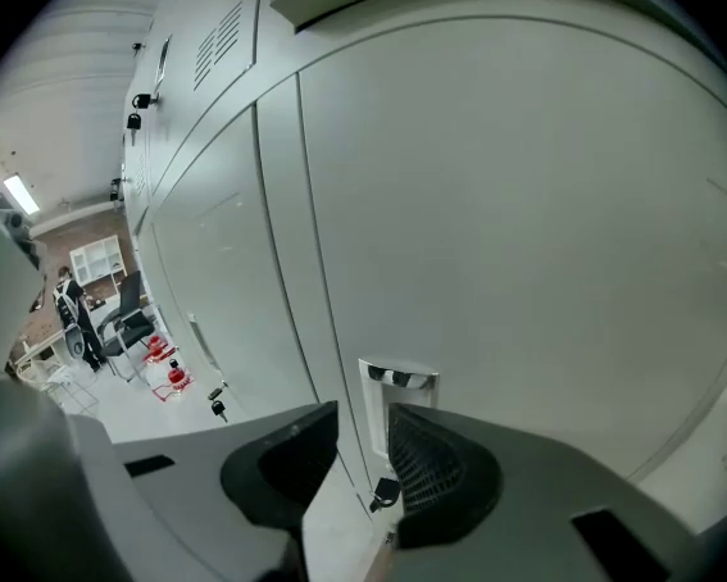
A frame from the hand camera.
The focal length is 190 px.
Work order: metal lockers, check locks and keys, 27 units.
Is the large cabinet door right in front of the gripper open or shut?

The large cabinet door is shut.

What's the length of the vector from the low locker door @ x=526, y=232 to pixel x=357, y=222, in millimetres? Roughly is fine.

Looks like 84mm.

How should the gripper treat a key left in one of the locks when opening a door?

Avoid knocking or bending the key, and pull the door gently by its handle.

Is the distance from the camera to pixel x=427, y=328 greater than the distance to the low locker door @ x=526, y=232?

Yes

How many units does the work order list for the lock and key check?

27 units

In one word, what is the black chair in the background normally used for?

Sitting

